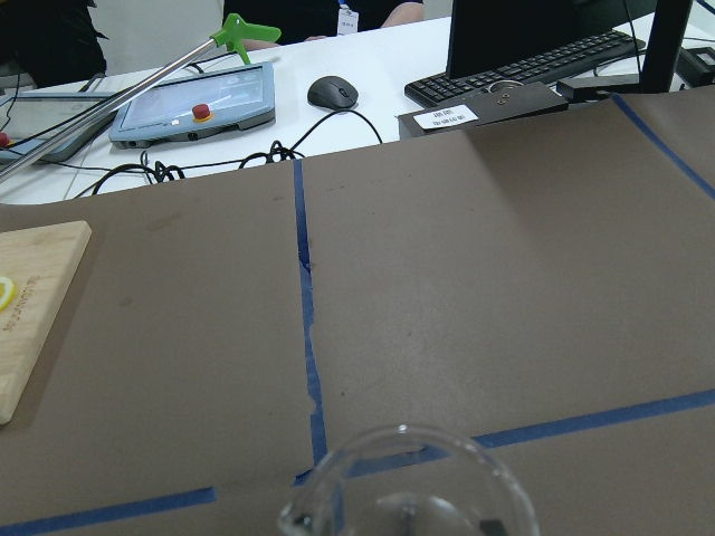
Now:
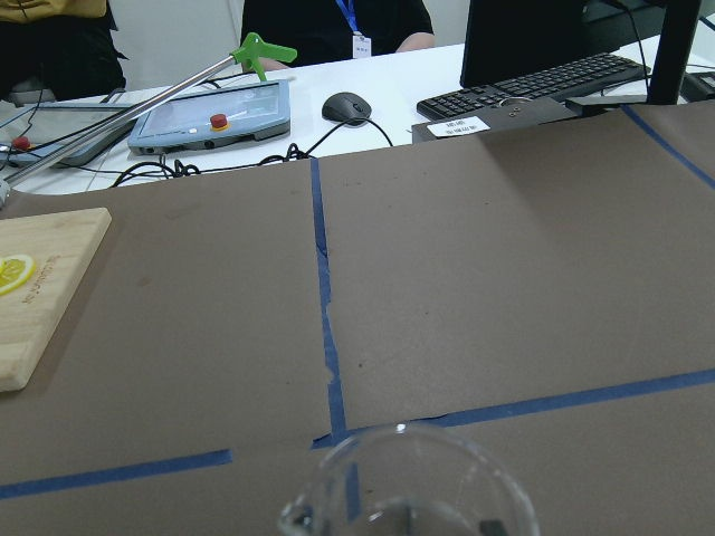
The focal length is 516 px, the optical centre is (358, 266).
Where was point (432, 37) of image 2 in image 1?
[422, 7]
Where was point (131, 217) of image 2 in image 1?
[111, 229]
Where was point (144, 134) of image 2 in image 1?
[125, 127]
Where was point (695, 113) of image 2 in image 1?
[687, 103]
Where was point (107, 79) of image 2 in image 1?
[87, 62]
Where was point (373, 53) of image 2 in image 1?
[360, 28]
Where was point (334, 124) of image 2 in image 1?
[320, 112]
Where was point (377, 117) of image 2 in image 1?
[363, 103]
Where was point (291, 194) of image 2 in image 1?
[273, 201]
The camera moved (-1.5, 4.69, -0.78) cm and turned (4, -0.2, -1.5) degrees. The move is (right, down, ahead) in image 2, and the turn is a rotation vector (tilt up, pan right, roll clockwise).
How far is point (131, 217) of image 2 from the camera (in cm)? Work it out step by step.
Same point in image 1: (111, 229)
Lens distortion: small
Corrected for the turn = (111, 229) rotated by (-4, 0.2, 1.5) degrees = (115, 259)
Disparity in y = 259 - 217 = 42 px
Pixels from centre = 259 - 266 = -7 px
Depth = (focal length × move down - pixels from centre × move ahead) / disparity = (516 × 4.69 - (-7) × (-0.78)) / 42 = (2420.04 - 5.46) / 42 = 2414.58 / 42 = 57.5 cm
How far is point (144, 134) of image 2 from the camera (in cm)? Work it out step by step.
Same point in image 1: (125, 127)
Lens distortion: small
Corrected for the turn = (125, 127) rotated by (-4, 0.2, 1.5) degrees = (134, 159)
Disparity in y = 159 - 134 = 25 px
Pixels from centre = 159 - 266 = -107 px
Depth = (focal length × move down - pixels from centre × move ahead) / disparity = (516 × 4.69 - (-107) × (-0.78)) / 25 = (2420.04 - 83.46) / 25 = 2336.58 / 25 = 93.5 cm
